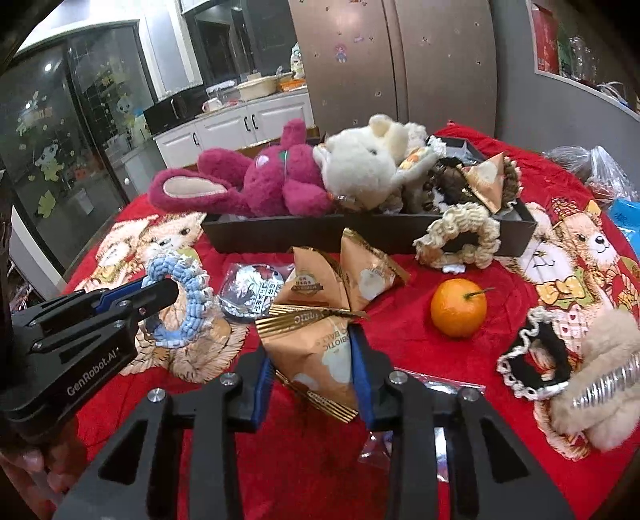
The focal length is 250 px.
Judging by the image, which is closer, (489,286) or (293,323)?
(293,323)

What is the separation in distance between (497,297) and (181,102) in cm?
198.0

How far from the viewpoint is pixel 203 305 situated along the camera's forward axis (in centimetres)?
14.2

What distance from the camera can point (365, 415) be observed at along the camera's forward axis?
71 millimetres

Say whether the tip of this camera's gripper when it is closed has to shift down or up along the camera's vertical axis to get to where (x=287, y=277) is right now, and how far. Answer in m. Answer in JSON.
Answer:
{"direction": "up", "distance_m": 0.028}

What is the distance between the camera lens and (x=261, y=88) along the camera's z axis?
1.28m

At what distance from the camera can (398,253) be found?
0.658 feet

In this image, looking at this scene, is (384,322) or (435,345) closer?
(435,345)

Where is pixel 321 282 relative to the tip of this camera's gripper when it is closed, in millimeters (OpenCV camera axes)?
(4, -27, 32)

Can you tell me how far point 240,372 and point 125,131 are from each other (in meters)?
2.37

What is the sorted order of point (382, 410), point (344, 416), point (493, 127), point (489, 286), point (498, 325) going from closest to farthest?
point (382, 410)
point (344, 416)
point (498, 325)
point (489, 286)
point (493, 127)

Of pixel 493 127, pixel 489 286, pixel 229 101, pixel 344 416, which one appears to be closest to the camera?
pixel 344 416

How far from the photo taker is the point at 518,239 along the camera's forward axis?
0.522 feet

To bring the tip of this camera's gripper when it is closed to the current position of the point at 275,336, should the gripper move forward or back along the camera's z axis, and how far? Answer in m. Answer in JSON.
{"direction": "back", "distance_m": 0.033}

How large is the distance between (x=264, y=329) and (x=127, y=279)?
0.870ft

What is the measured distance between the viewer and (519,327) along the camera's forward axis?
12.9 cm

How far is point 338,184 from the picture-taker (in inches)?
6.52

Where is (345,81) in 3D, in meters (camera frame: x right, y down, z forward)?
(0.137, -0.807, 0.837)

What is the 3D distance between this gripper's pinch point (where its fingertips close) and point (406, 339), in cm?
6.4

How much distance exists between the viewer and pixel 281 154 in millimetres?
225

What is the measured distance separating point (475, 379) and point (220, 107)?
6.271 feet

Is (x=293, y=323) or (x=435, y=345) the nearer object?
(x=293, y=323)

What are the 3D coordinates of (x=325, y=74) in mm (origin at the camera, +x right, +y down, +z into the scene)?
(50, -836, 825)

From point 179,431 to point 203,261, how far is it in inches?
8.09

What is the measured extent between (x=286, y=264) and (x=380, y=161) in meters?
0.12

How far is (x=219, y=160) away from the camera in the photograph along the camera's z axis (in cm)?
24.7

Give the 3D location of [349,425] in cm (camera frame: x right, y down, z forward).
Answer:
(2.0, 9.1, 11.8)
